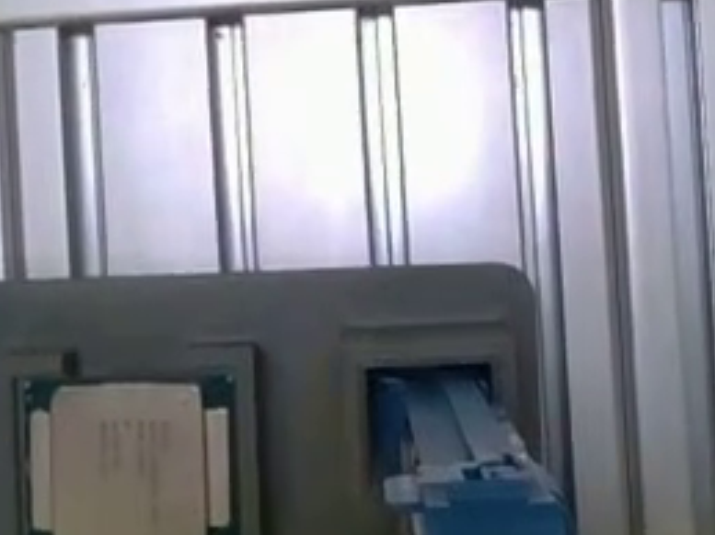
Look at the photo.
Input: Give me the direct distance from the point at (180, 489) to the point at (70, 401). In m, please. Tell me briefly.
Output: roughly 0.034 m
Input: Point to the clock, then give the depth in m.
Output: I can't spot any clock.
